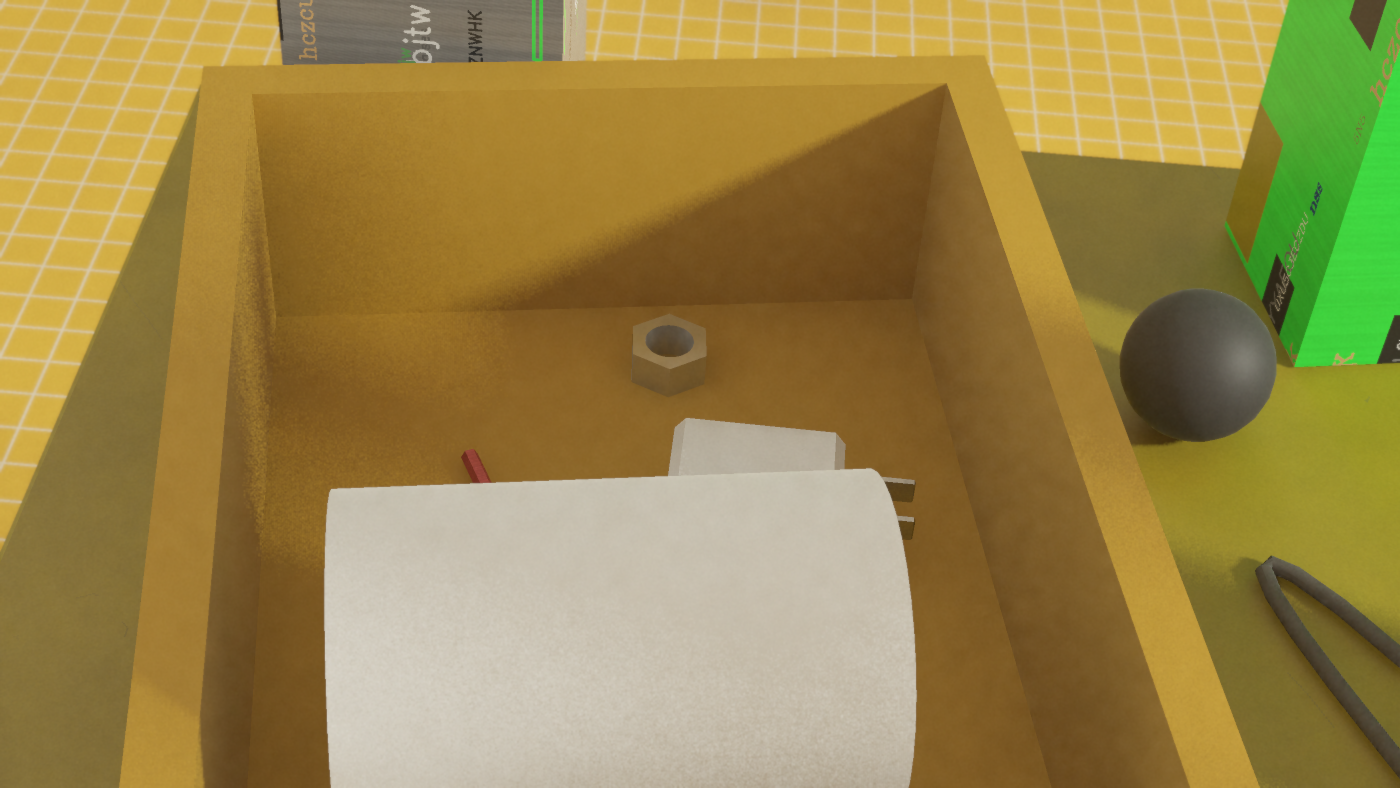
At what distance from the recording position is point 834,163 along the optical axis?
54.7 centimetres

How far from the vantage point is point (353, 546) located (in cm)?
36.9

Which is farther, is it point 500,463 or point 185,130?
point 185,130

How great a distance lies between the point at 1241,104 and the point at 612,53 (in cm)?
67.7

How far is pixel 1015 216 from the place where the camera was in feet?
1.62

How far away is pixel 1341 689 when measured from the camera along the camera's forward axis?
19.03 inches

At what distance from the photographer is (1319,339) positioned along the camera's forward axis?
56.6 cm

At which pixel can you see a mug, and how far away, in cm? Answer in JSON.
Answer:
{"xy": [620, 634], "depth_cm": 36.5}

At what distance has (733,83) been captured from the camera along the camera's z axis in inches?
20.77

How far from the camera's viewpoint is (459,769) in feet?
1.19

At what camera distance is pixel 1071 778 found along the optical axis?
44.4cm

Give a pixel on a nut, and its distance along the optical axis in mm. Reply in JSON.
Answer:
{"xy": [672, 342], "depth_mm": 556}

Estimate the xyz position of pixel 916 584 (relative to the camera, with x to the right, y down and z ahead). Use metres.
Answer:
(0.052, 0.046, 0.502)

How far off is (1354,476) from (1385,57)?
0.11m

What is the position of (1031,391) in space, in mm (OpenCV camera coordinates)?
(74, -1, 465)

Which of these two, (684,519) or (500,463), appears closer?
(684,519)

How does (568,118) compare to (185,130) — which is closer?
(568,118)

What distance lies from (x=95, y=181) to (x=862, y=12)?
2.808 ft

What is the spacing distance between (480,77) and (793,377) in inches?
4.49
